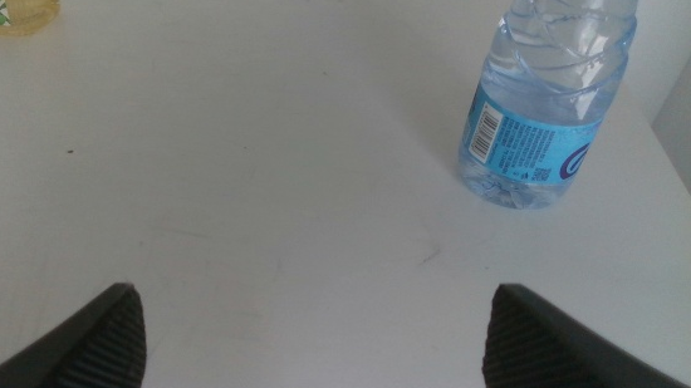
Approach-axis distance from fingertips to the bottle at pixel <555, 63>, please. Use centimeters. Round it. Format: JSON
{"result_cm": 16}

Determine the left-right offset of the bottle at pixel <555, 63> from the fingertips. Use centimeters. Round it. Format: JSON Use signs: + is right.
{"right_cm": 12}

